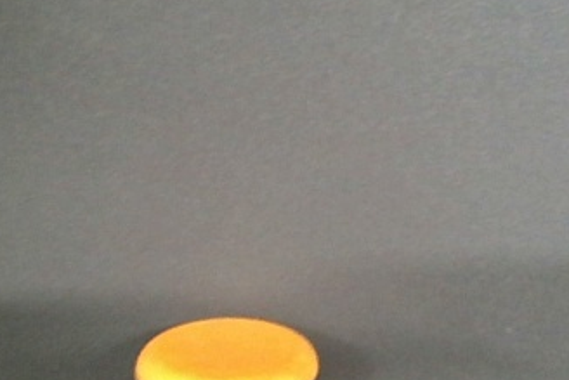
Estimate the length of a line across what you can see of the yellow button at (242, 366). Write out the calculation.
True size ≈ 3.9 cm
Edges: (136, 366), (318, 366)
Size in pixels = 318 − 136 = 182 px
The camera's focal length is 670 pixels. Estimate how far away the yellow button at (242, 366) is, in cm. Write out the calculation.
Distance = focal length × true size / size in pixels = 670 × 3.9 / 182 = 14.4 cm
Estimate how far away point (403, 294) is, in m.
0.163
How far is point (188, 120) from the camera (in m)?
0.156
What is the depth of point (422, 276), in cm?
16.2
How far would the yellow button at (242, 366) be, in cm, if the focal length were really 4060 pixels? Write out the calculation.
Distance = focal length × true size / size in pixels = 4060 × 3.9 / 182 = 87.0 cm
